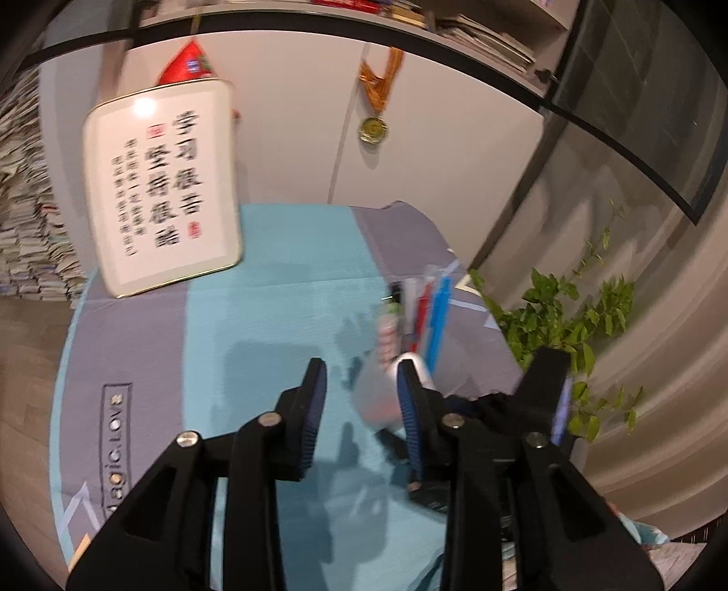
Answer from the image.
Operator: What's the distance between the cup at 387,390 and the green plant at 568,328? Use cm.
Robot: 60.9cm.
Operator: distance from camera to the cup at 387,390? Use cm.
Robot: 19.6cm.
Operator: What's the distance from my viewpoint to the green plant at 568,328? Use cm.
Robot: 55.9cm.
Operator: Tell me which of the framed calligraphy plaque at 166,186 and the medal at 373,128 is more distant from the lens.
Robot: The medal.
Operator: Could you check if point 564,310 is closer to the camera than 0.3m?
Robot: No.
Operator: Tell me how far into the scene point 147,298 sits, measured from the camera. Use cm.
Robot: 25.6cm.
